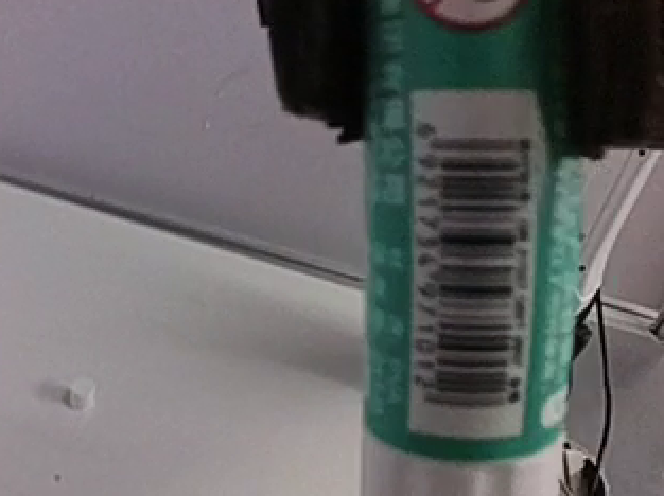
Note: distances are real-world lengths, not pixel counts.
**Please compute the straight-line distance between the spot at [28, 395] and the spot at [391, 412]. No need to be exact.**
57 cm.

**Please compute the straight-line distance between the green-and-white glue stick near [465, 266] and the spot at [278, 193]. No need to be exact.**
75 cm.

**Please compute the straight-line distance between the spot at [503, 62] and the spot at [272, 403]. No need to be exact.**
60 cm.

**Please compute the straight-line distance between the spot at [274, 119] and the spot at [230, 391]. No need to be exact.**
29 cm.

**Could you estimate how far the green-and-white glue stick near [465, 266] is from the camera? No need to be exact.**
6 cm.

**Camera-to-spot at [274, 119] range? No need to be exact.**
75 cm.

